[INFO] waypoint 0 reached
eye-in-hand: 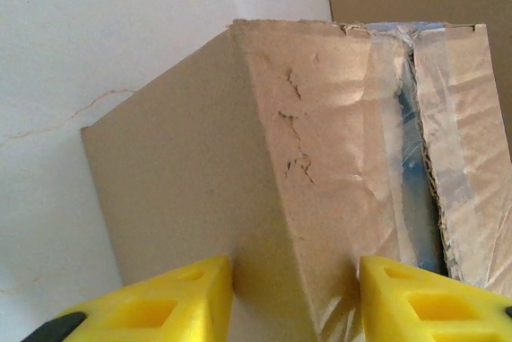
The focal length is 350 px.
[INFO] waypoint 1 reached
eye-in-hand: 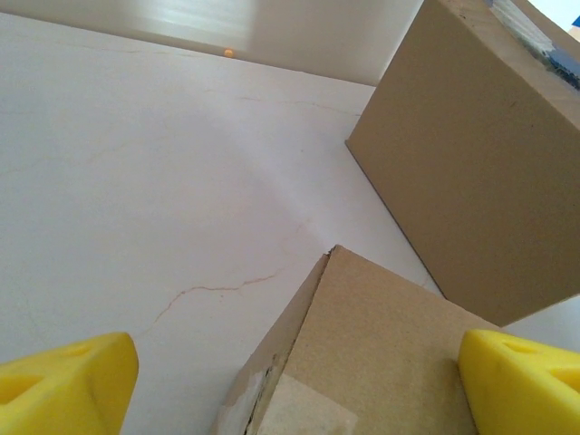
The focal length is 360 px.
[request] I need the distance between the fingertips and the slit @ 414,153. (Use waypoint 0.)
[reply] About 0.050 metres
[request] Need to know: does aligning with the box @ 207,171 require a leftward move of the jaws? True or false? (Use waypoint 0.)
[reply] True
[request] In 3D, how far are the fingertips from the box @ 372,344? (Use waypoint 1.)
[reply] About 0.020 metres
